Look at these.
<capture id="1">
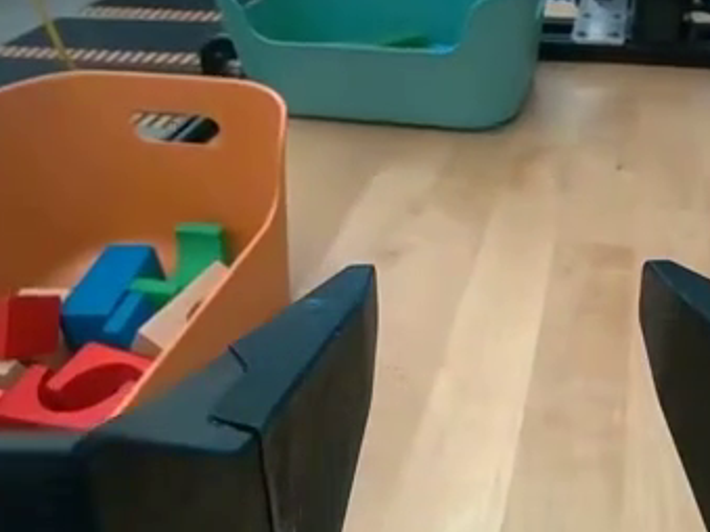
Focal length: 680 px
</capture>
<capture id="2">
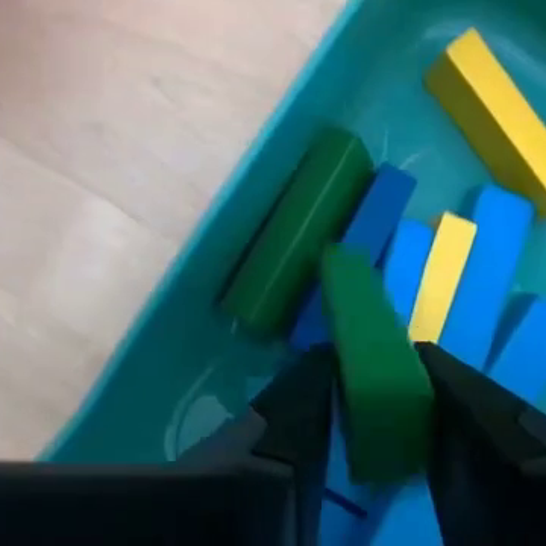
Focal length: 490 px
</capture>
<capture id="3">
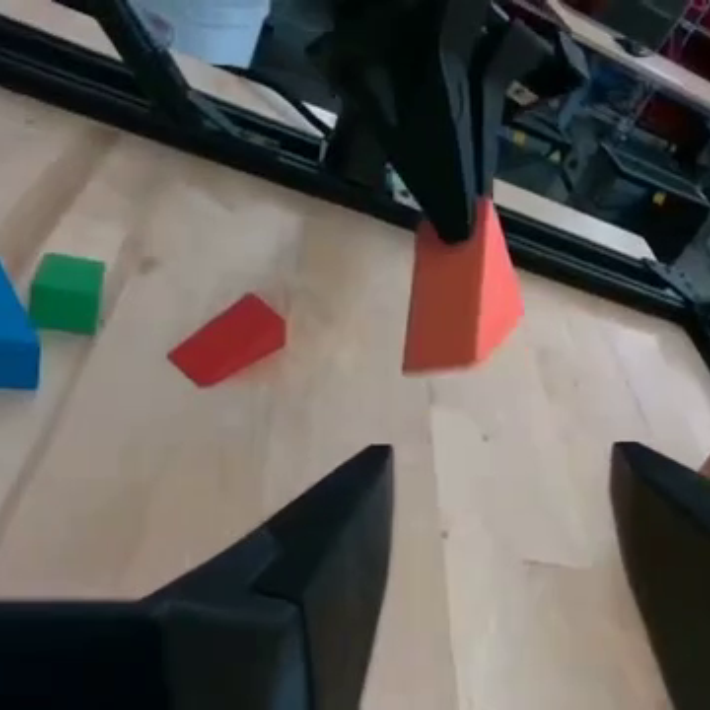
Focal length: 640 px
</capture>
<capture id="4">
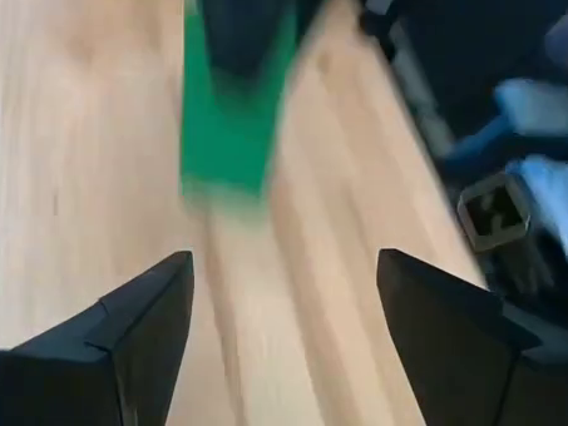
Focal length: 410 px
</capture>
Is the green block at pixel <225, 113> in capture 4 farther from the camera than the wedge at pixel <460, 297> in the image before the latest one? No.
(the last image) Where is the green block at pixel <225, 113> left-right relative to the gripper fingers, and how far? 17 millimeters left.
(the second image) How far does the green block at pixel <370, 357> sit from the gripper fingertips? 19 millimeters.
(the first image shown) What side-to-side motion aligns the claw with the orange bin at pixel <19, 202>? 261 millimeters left.
